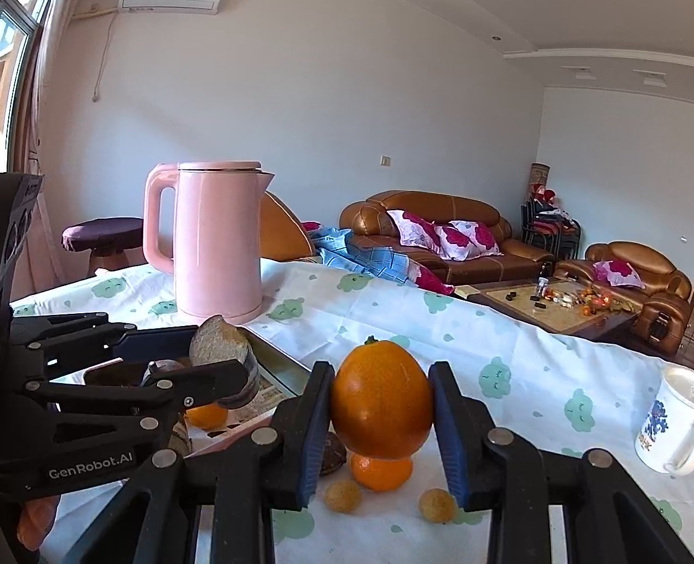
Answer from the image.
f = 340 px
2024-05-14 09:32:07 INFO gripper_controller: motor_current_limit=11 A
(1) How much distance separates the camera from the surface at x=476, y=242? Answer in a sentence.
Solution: The camera sees the surface at x=476, y=242 at a depth of 9.4ft.
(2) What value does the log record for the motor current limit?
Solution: The log records a motor current limit of 11 A.
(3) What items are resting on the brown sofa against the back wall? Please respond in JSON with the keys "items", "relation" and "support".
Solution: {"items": "pink and white cushions", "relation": "on", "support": "brown sofa"}
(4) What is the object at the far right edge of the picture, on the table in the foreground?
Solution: It is a white mug with a blue floral design.
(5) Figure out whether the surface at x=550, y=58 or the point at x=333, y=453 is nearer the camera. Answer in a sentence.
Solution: Between the point at x=333, y=453 and the surface at x=550, y=58, the one more in the foreground is the point at x=333, y=453.
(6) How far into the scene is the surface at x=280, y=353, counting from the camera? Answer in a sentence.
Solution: Looking through the camera, the surface at x=280, y=353 is about 1.1ft away.
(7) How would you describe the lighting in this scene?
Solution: Bright, natural indoor daylight.
